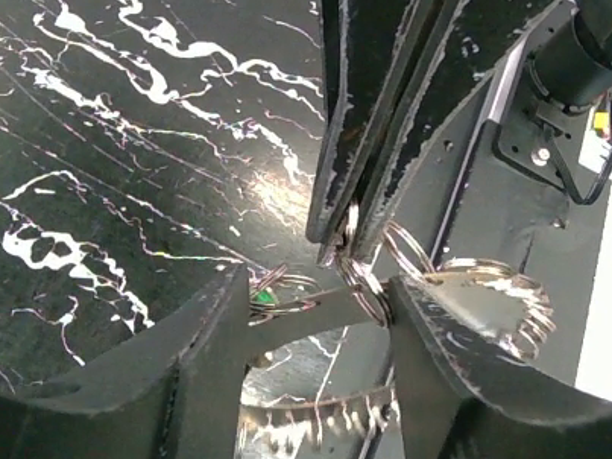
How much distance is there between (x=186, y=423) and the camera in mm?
76

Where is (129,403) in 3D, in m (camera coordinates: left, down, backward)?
(0.019, 0.018, -0.064)

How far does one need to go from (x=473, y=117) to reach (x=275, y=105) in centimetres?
16.7

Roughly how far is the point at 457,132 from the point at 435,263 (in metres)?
0.12

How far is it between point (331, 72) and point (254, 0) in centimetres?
35.2

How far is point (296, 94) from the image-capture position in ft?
1.39

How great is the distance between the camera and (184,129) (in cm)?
39.0

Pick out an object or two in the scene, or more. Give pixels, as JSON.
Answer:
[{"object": "keyring", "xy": [366, 292]}, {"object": "flat key blade", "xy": [312, 309]}]

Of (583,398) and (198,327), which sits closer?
(583,398)

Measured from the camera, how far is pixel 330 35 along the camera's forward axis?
0.405 feet

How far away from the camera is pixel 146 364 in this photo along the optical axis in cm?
8.7

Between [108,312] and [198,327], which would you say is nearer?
[198,327]

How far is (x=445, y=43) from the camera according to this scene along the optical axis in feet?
0.32

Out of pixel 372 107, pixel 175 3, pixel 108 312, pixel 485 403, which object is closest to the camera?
pixel 485 403

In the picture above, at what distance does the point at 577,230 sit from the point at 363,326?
19.3cm

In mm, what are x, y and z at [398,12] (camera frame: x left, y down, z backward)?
(-15, -36, -97)

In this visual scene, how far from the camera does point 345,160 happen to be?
11.9 centimetres

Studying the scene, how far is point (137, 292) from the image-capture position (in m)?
0.35
